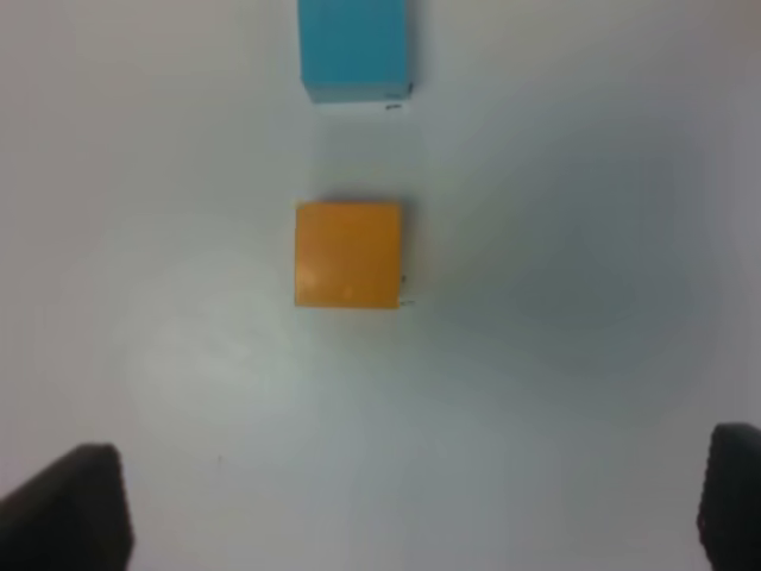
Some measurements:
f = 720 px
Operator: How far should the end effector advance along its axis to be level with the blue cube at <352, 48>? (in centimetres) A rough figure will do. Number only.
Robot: 19
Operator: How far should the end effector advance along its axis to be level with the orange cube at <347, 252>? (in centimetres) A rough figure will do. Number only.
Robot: 17
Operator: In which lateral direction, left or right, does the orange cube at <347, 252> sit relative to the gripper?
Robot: left
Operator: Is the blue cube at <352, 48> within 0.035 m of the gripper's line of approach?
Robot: Nope
